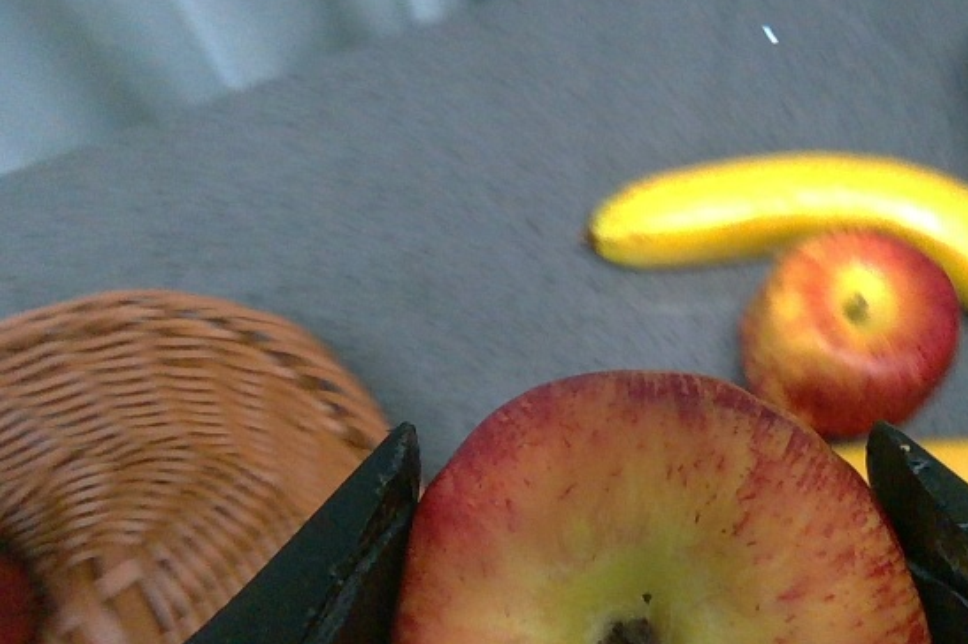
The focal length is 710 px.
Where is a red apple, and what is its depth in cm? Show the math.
Pixel: (639, 535)
Endpoints: (411, 536), (892, 536)
Size in pixels = 892 - 411 = 481 px
True size ≈ 5.4 cm
Distance = focal length * true size / size in pixels = 710 * 5.4 / 481 = 8.0 cm
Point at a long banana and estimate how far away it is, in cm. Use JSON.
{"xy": [721, 211], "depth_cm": 29.0}
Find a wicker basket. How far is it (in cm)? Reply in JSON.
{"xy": [179, 429], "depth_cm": 26.3}
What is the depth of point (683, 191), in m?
0.295
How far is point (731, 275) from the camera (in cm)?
31.1
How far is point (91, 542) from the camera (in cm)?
24.9
